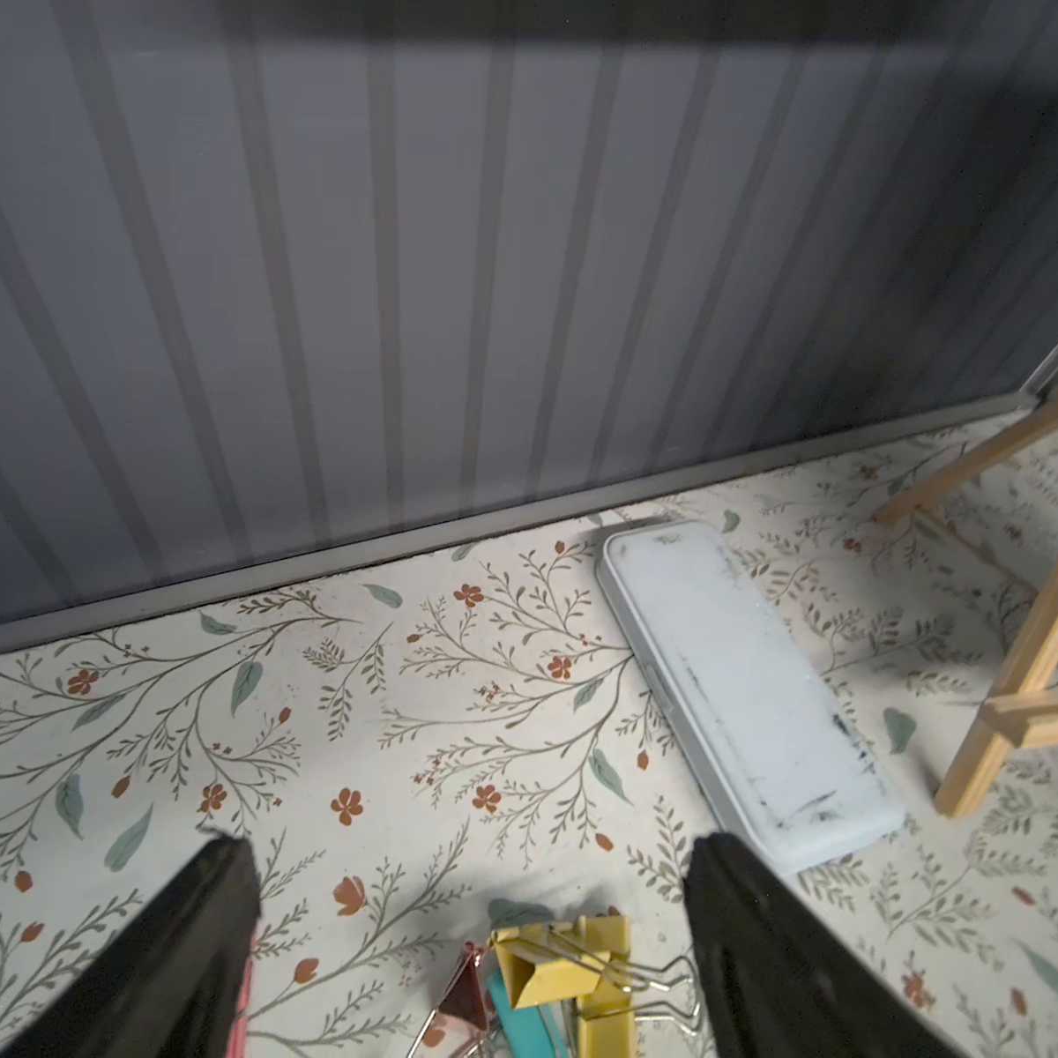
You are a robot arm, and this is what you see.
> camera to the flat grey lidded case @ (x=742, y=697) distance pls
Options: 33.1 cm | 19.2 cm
33.1 cm
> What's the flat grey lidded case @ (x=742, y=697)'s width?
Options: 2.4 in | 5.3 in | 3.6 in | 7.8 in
3.6 in
